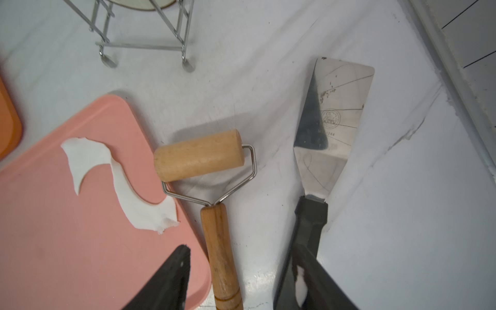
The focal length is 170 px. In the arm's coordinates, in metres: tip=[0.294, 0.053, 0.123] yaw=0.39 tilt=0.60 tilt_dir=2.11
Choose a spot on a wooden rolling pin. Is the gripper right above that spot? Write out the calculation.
Wooden rolling pin: at (198, 155)
Spot straight below the gripper: (252, 214)
Gap right in the image ≈ -0.052 m
Gap up in the image ≈ 0.059 m
Image right, in the arm's axes = (cos(yaw), sin(yaw)) = (cos(0.39), sin(0.39)) = (0.925, 0.380)
Image up, in the arm's axes = (-sin(yaw), cos(yaw)) = (-0.380, 0.925)
Move = gap right × image right + gap up × image up = -0.052 × (0.925, 0.380) + 0.059 × (-0.380, 0.925) = (-0.071, 0.035) m
Target = tip + move = (0.294, 0.053) + (-0.071, 0.035) = (0.223, 0.088) m
Length of the move = √((-0.071)² + 0.035²) = 0.079 m
Lined up (within 0.02 m)? 0.079 ≥ 0.02, so no
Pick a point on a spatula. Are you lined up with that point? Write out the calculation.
Spatula: at (335, 116)
Spot straight below the gripper: (252, 214)
Gap right in the image ≈ 0.097 m
Gap up in the image ≈ 0.108 m
Image right, in the arm's axes = (cos(yaw), sin(yaw)) = (cos(0.39), sin(0.39)) = (0.925, 0.380)
Image up, in the arm's axes = (-sin(yaw), cos(yaw)) = (-0.380, 0.925)
Move = gap right × image right + gap up × image up = 0.097 × (0.925, 0.380) + 0.108 × (-0.380, 0.925) = (0.049, 0.137) m
Target = tip + move = (0.294, 0.053) + (0.049, 0.137) = (0.343, 0.190) m
Length of the move = √(0.049² + 0.137²) = 0.145 m
Lined up (within 0.02 m)? 0.145 ≥ 0.02, so no
